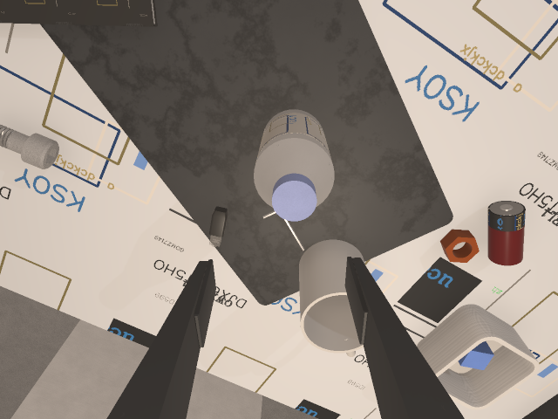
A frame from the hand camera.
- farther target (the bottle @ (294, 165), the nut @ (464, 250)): the nut
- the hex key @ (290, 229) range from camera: 0.417 metres
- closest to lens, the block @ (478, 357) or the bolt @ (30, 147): the bolt
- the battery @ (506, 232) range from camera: 0.379 metres
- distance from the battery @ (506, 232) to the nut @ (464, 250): 0.051 metres
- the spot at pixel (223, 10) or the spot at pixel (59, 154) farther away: the spot at pixel (59, 154)
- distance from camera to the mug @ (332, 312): 0.426 metres
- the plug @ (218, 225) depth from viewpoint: 0.405 metres
